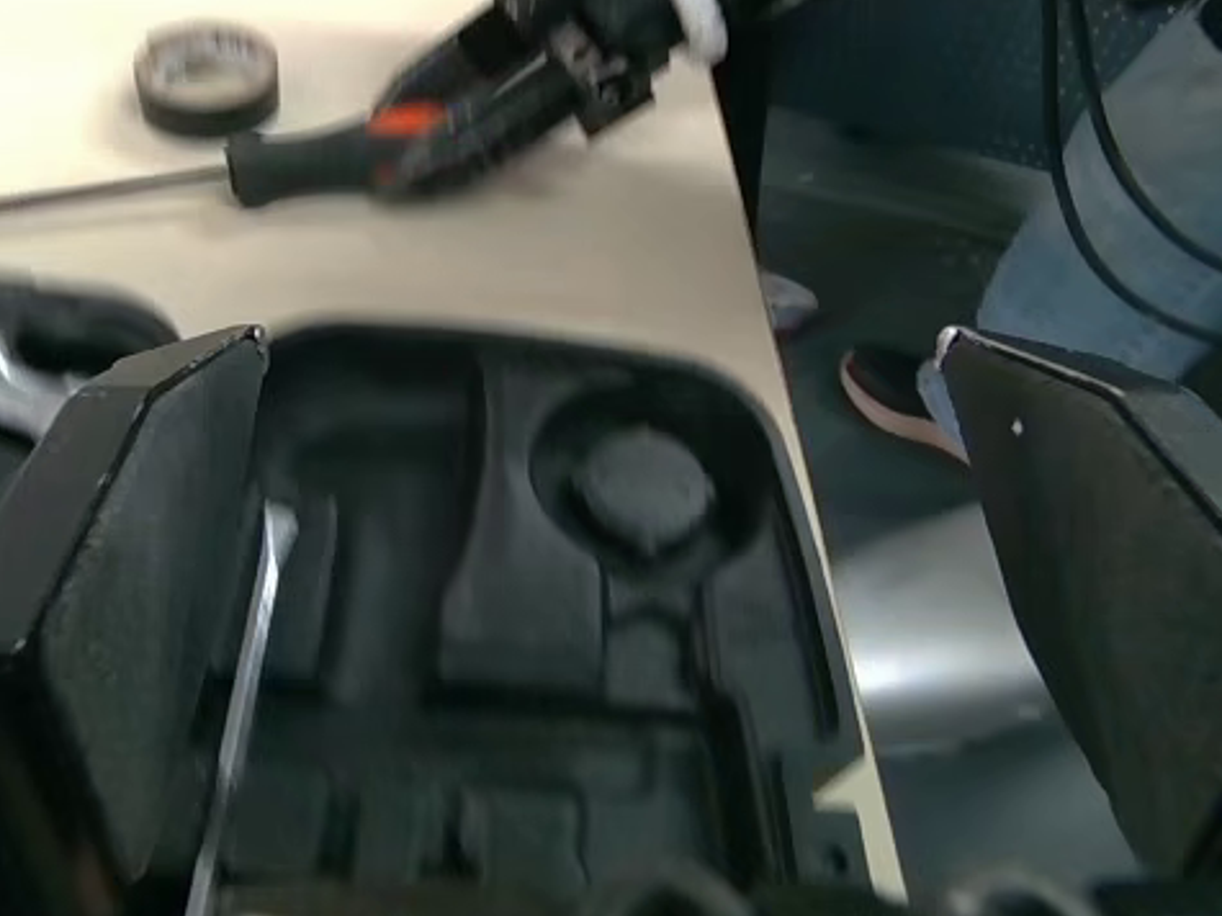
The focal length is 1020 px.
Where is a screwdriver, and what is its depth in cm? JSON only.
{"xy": [356, 155], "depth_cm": 33.3}
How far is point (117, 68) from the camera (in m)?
0.368
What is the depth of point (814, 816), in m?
0.185
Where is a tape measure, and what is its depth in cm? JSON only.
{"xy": [207, 75], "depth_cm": 36.1}
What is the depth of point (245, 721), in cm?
19.8
